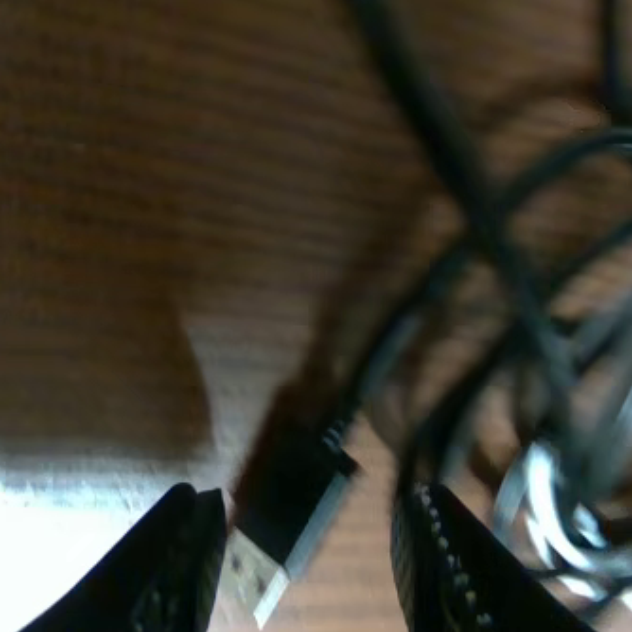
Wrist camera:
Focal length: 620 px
The gripper tips — how far from the black USB plug @ <301, 474>?
The straight-line distance between the gripper tips and the black USB plug @ <301, 474> is 1.2 centimetres.
